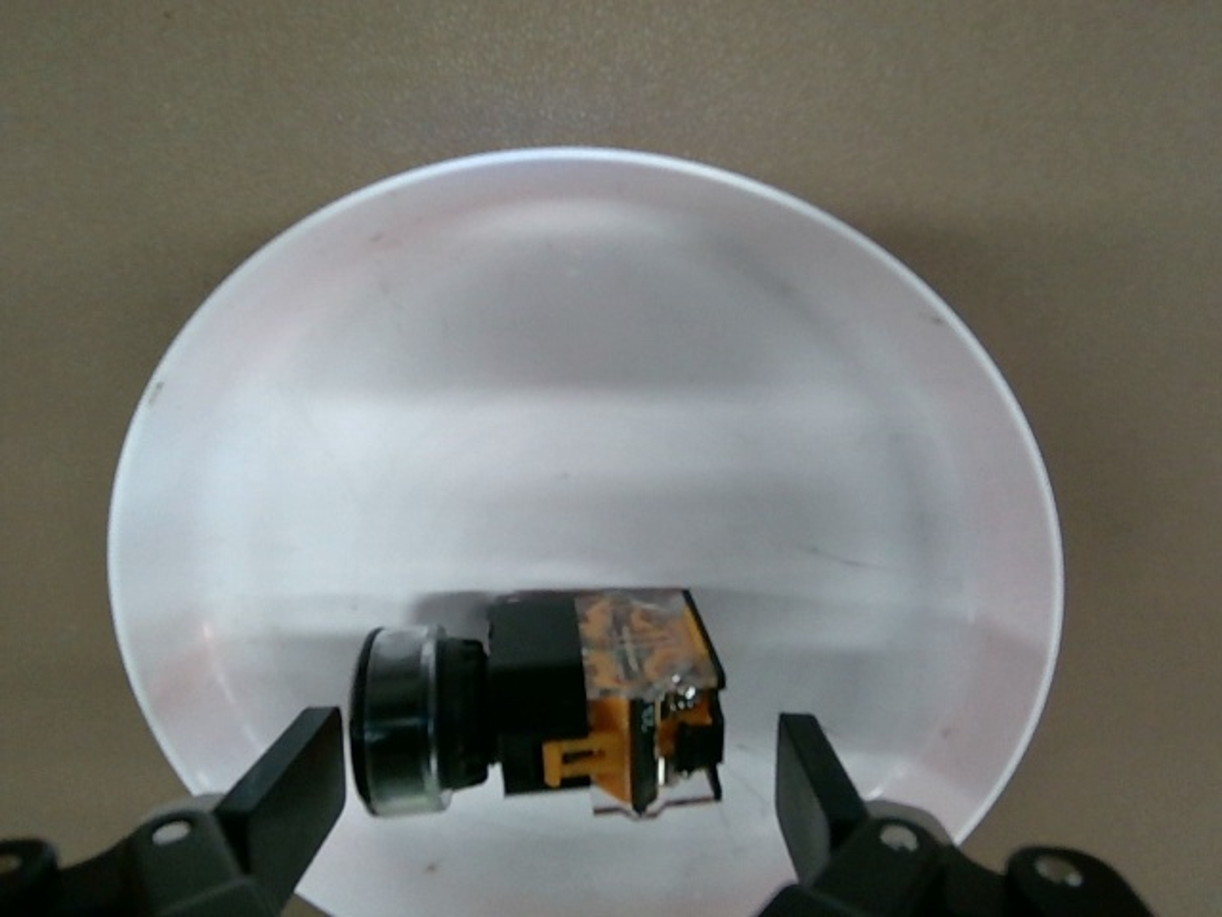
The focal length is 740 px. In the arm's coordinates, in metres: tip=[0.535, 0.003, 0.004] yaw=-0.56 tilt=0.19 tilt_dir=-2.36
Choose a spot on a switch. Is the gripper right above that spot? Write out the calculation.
Switch: at (575, 698)
Going straight down, the gripper lands at: (570, 706)
Error right in the image ≈ 0.005 m
Error up in the image ≈ 0.024 m
Image right, in the arm's axes = (cos(yaw), sin(yaw)) = (cos(-0.56), sin(-0.56)) = (0.847, -0.531)
Image up, in the arm's axes = (-sin(yaw), cos(yaw)) = (0.531, 0.847)
Move = error right × image right + error up × image up = 0.005 × (0.847, -0.531) + 0.024 × (0.531, 0.847) = (0.017, 0.018) m
Target = tip + move = (0.535, 0.003) + (0.017, 0.018) = (0.552, 0.021) m
Distance to move = √(0.017² + 0.018²) = 0.025 m
Lined up (within 0.02 m)? 0.025 ≥ 0.02, so no
